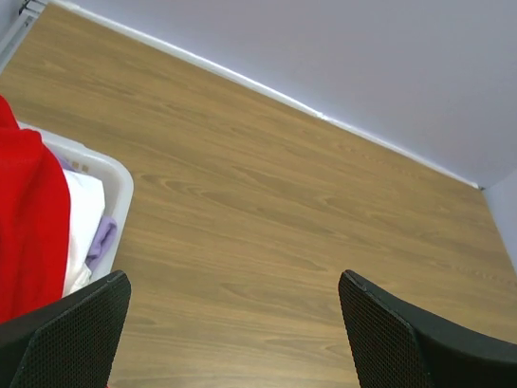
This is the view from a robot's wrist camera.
[request] How far sideways must you move the gripper to be aligned with the red cloth at pixel [5, 194]? In cm, please. Return JSON. Positive means right.
[reply] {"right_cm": -16.1}
[request] Tool tip moves 7 centimetres along its heading. Still short of the red cloth at pixel [5, 194] afterwards? Return JSON.
[reply] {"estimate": true}
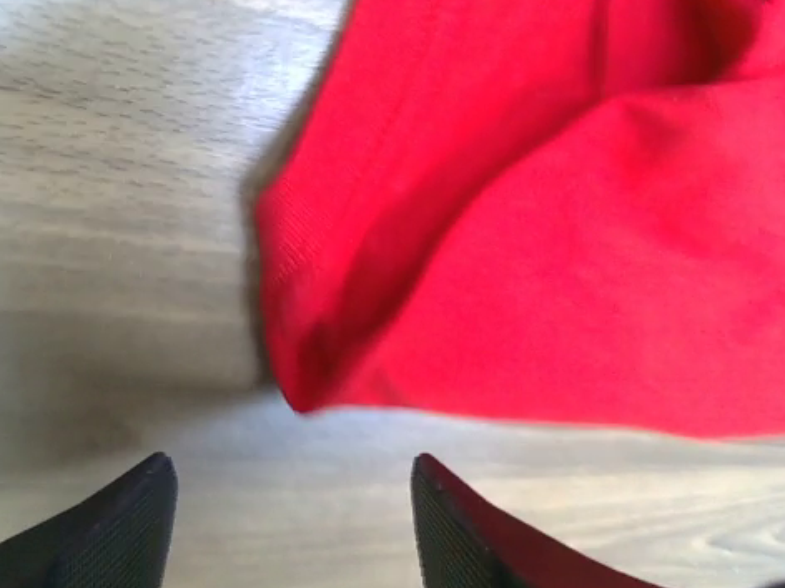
[request] How far sideways must you move the gripper to be aligned with the red cloth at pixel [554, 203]? In cm, please. Return JSON. Count right as positive.
[reply] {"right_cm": 7.0}
[request] Tool tip moves 8 centimetres along its heading. Still short of the red cloth afterwards? Return JSON.
[reply] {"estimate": false}
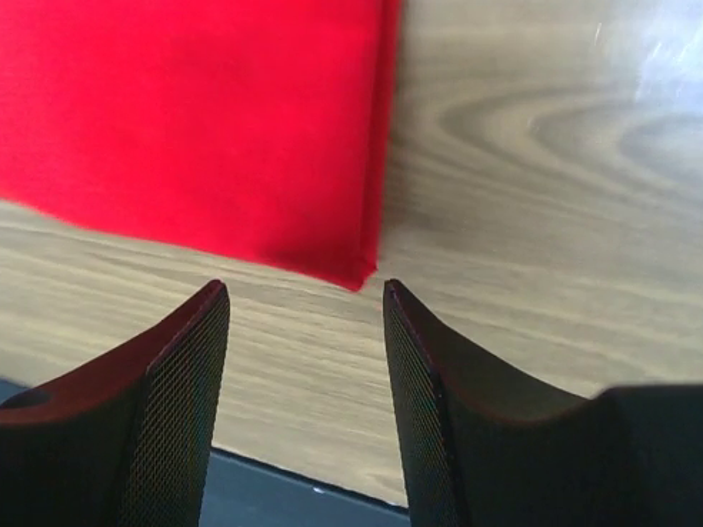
[request] How far sideways must you move the gripper to be aligned with the red cloth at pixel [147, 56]? In cm, please. Return JSON. Use signs: + is right.
[reply] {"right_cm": -4.1}
[request] Tool tip moves 2.8 centimetres along its heading. Still short of the red cloth afterwards? Return JSON.
[reply] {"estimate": true}
